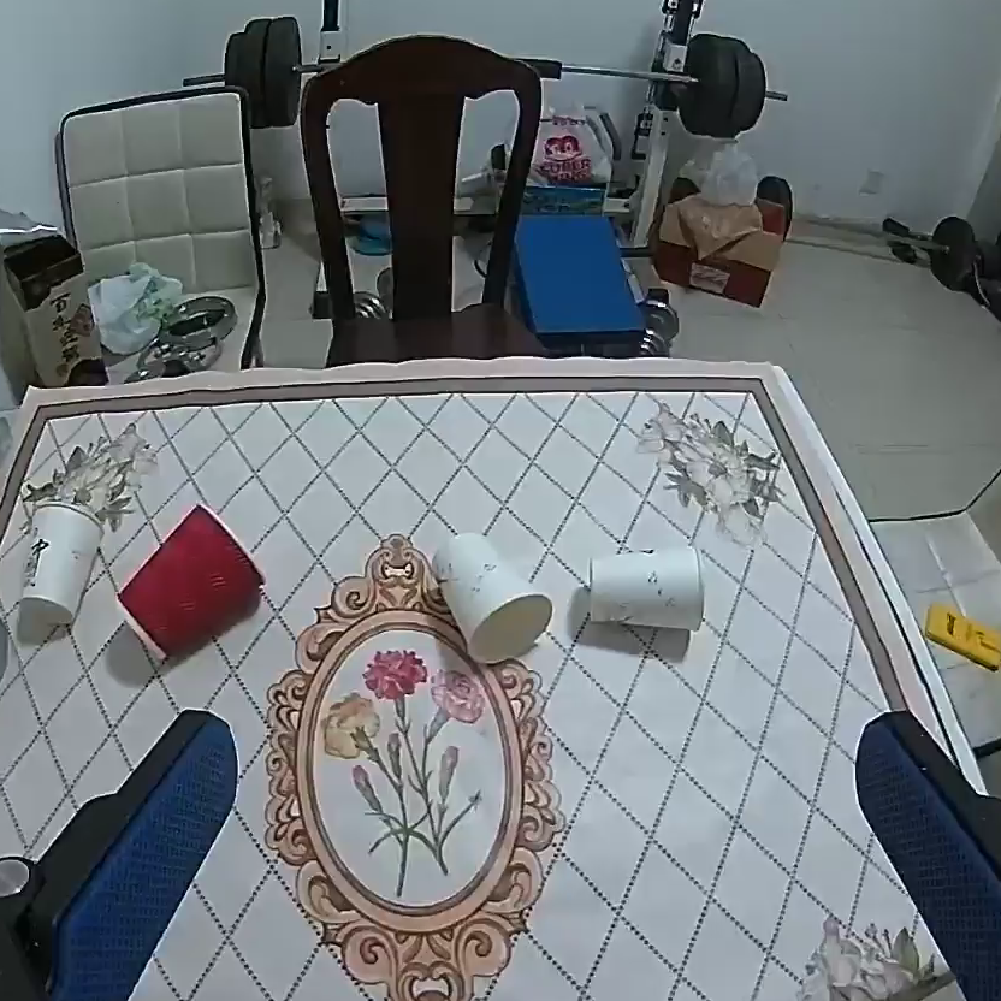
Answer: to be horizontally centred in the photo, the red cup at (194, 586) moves right.
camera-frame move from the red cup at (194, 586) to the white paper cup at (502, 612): 9.4 inches to the right, 0.7 inches down and 0.8 inches forward
